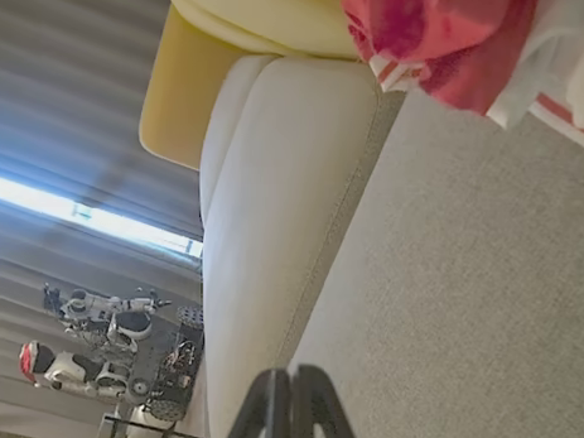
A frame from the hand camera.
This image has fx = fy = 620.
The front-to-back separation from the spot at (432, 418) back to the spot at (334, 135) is 47.6 cm.
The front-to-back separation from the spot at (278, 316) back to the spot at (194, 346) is 286.4 cm.
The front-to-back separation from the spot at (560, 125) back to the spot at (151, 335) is 345.5 cm.
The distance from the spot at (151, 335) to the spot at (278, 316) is 312.2 cm.
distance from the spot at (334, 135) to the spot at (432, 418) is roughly 50.6 cm
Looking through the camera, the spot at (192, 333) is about 361.8 cm away.
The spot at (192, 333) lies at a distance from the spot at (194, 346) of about 8.1 cm.
